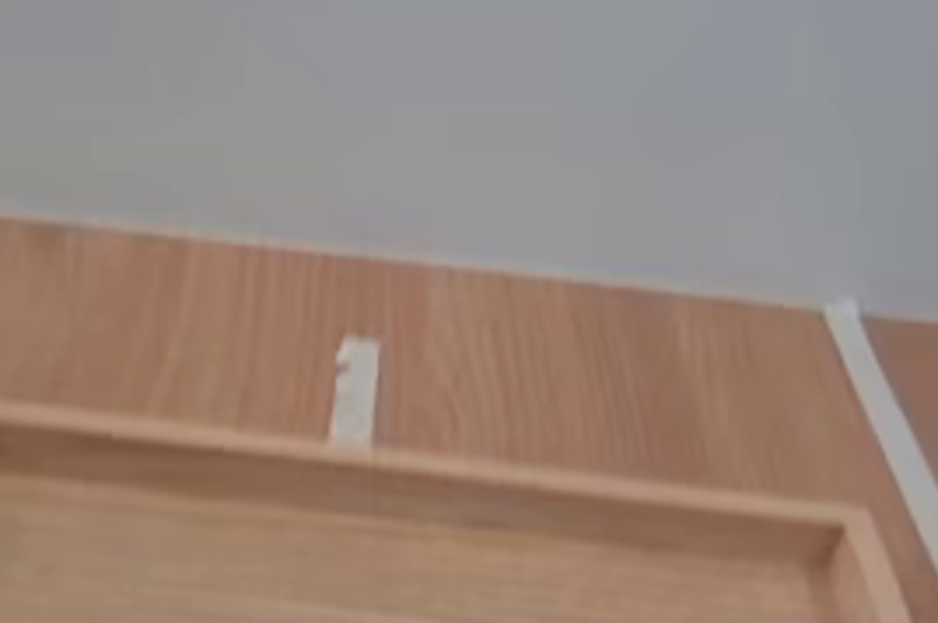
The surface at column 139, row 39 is 2.6 inches above the table.
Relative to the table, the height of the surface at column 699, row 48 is 3.3 inches.
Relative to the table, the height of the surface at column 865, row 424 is 0.0 inches.
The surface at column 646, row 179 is 1.6 inches above the table.
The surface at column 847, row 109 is 2.8 inches above the table.
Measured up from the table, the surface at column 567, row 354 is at 0.0 inches.
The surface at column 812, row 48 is 3.5 inches above the table.
